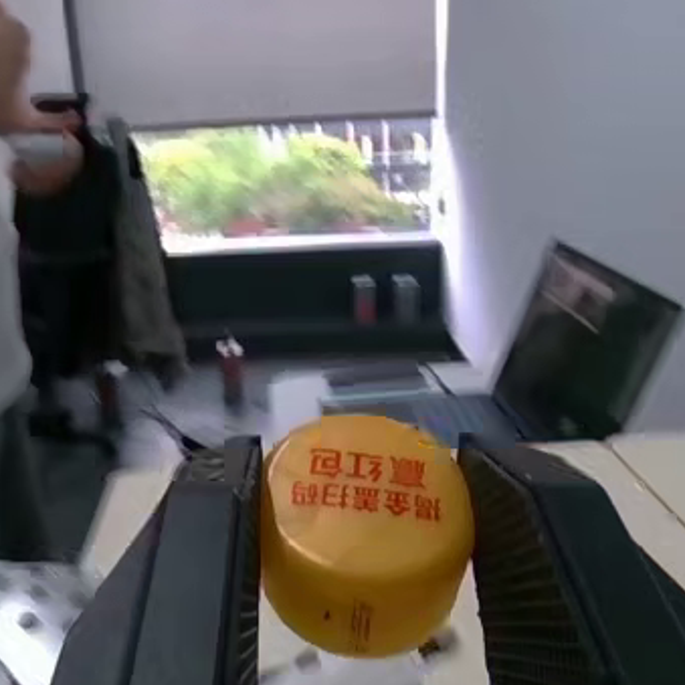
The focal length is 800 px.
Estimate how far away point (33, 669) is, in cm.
20.8
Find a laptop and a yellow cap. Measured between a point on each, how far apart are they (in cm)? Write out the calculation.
Laptop: pixel (593, 338), depth ≈ 92.4 cm
Yellow cap: pixel (366, 516), depth ≈ 9.1 cm
Offset across the image ≈ 36.3 cm
Depth offset = 92.4 - 9.1 = 83.3 cm
Straight-line distance = √(offset across the image² + depth offset²) = √(36.3² + 83.3²) = 90.9 cm
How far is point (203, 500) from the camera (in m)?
0.08
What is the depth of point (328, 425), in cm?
10.0
